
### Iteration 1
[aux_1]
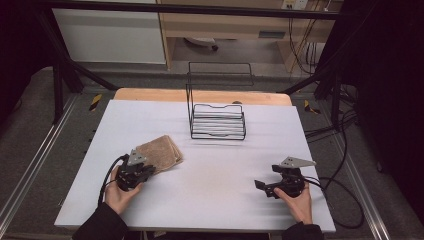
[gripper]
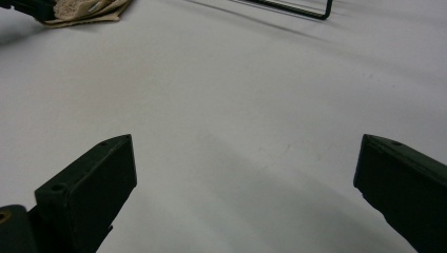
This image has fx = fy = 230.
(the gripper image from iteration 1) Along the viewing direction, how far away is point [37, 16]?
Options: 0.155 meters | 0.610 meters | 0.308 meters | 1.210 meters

0.308 meters

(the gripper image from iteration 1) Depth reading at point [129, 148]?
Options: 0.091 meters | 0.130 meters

0.091 meters


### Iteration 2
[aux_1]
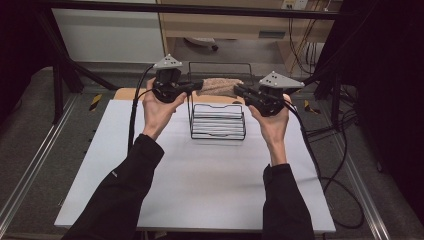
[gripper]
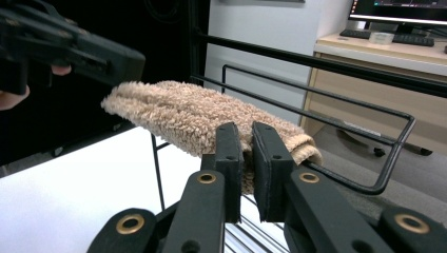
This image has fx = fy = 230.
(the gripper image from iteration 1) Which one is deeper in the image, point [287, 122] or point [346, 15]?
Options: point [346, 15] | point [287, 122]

point [346, 15]

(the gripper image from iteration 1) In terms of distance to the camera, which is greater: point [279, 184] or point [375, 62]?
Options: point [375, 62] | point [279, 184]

point [375, 62]

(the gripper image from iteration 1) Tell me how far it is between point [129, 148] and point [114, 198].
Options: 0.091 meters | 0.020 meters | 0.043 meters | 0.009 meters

0.020 meters

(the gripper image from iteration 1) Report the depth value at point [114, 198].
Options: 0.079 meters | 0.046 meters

0.079 meters

